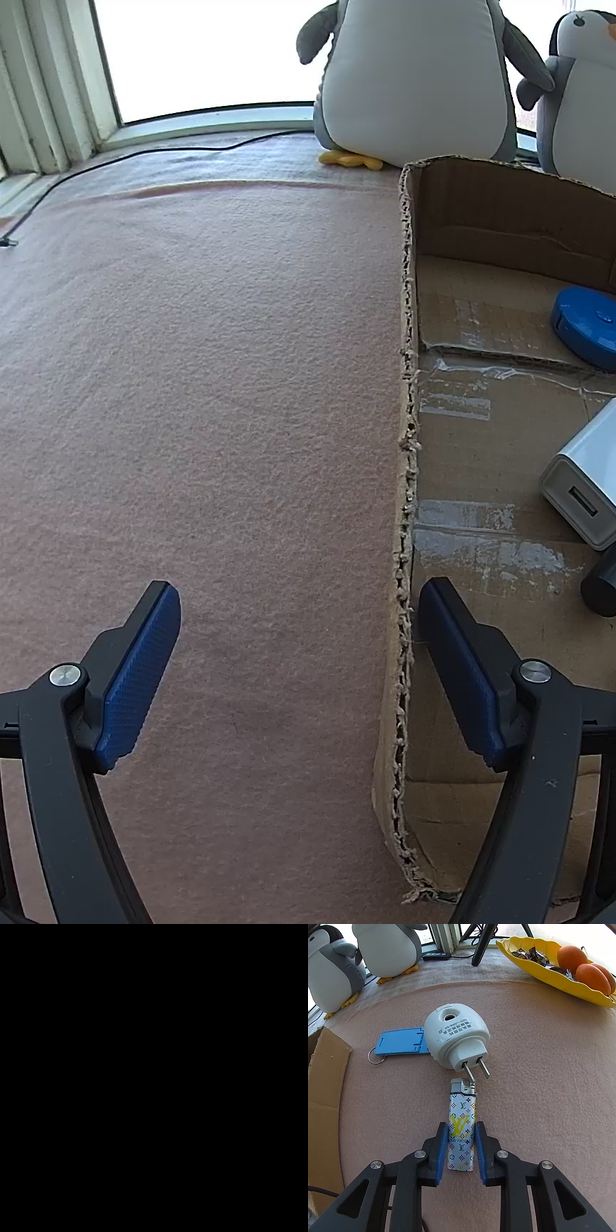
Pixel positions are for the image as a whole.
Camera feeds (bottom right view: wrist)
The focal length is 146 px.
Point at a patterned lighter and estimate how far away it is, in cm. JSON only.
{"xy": [462, 1128], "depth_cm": 11.3}
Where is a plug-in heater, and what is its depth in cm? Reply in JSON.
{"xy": [453, 1035], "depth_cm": 9.4}
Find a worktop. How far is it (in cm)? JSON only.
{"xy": [543, 1101], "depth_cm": 12.1}
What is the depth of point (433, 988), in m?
0.184
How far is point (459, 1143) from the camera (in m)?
0.111
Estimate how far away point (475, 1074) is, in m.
0.138
